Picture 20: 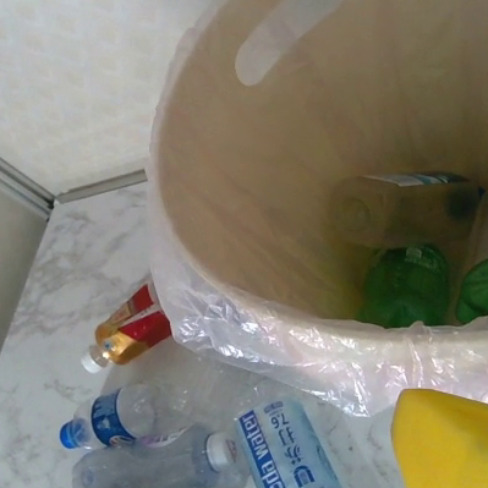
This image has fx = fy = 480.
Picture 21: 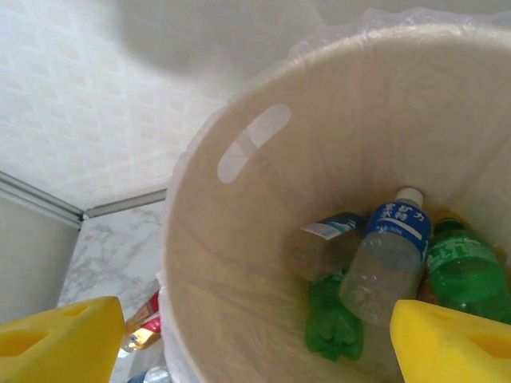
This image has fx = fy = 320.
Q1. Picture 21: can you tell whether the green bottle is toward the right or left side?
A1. right

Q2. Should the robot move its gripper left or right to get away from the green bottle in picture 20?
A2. left

